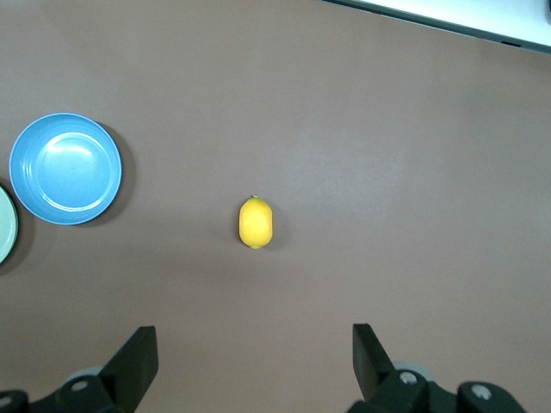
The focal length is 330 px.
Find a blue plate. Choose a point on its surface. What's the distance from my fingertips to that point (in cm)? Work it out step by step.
Where the fingertips would meet: pixel (255, 329), depth ≈ 16.4 cm
Blue plate: pixel (65, 169), depth ≈ 59.7 cm
Ahead = object depth - fingertip depth = 59.7 - 16.4 = 43.3 cm
Right of the fingertips ≈ -37.2 cm
Down from the fingertips ≈ -12.8 cm
Straight-line distance = √(ahead² + right² + down²) = √(43.3² + (-37.2)² + (-12.8)²) = 58.5 cm
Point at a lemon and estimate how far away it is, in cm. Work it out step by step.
Location: (256, 221)
Opposite edges: (256, 195), (256, 249)
Span in pixels = 249 - 195 = 54 px
Physical span ≈ 9.1 cm
Depth = focal length × physical span / span in pixels = 330 × 9.1 / 54 = 55.6 cm
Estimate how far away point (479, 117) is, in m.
0.61
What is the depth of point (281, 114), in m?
0.61
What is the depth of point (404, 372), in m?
0.11
